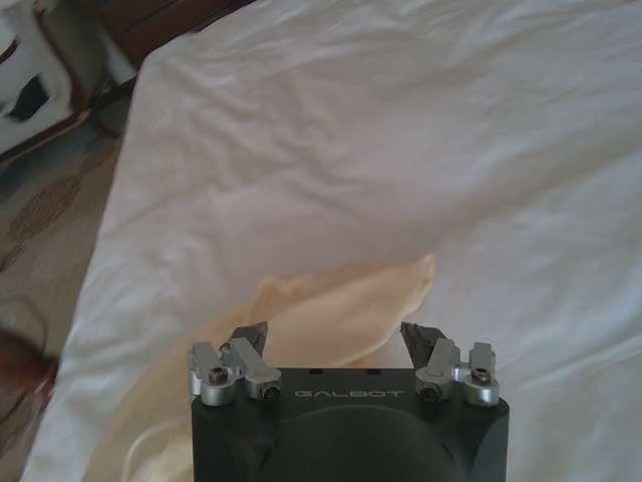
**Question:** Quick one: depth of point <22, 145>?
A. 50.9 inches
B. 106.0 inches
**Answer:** B

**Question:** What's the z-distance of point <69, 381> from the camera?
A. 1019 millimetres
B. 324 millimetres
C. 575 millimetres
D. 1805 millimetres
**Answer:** C

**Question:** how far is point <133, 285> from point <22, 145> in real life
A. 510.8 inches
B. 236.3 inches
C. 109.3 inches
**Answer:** C

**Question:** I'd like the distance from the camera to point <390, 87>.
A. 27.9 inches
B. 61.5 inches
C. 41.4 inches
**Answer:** A

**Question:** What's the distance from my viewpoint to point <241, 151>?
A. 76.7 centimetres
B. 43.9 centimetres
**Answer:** A

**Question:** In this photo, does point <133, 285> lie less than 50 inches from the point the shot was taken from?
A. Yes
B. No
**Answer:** A

